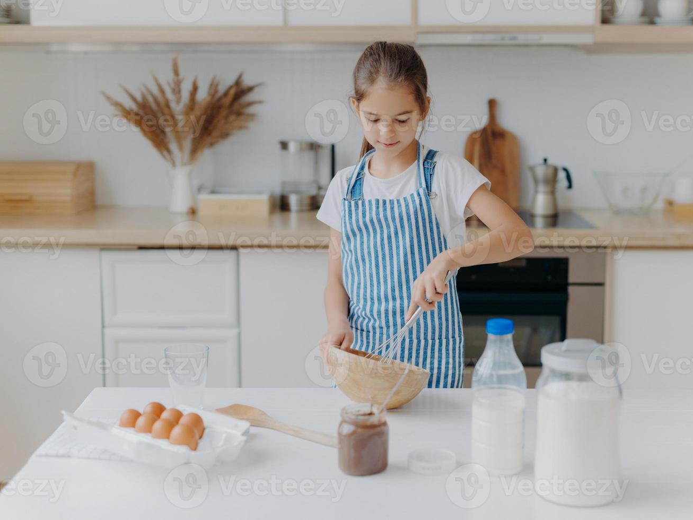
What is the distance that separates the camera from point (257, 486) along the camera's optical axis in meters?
1.05

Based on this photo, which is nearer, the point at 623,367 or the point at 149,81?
the point at 623,367

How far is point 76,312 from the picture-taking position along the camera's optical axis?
2.54 meters

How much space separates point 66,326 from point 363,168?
1277 mm

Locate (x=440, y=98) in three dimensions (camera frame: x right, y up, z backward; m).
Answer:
(0.34, 0.58, -2.97)

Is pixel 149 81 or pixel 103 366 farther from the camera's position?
pixel 149 81

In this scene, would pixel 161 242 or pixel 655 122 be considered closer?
pixel 161 242

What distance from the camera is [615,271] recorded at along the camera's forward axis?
2.46 m

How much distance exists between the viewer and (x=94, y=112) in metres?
3.02

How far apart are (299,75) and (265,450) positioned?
6.74 feet

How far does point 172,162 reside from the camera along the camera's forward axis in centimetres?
291

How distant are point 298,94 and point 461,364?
1.60 m

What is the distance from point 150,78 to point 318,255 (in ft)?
3.39

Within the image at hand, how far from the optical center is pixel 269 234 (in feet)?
8.08

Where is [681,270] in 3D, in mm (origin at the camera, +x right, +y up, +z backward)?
(996, -32, -2456)

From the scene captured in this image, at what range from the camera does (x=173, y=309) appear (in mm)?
2533

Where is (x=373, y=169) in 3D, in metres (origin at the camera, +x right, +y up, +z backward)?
(0.05, 0.19, -1.71)

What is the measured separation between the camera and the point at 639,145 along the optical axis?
295 centimetres

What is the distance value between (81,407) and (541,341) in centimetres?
156

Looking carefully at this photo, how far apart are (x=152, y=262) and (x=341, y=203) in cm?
99

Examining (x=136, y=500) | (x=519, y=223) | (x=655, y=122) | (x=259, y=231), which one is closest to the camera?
(x=136, y=500)

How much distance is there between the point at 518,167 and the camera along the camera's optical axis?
296 cm

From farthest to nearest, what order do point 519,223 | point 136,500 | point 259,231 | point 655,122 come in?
point 655,122 > point 259,231 > point 519,223 > point 136,500
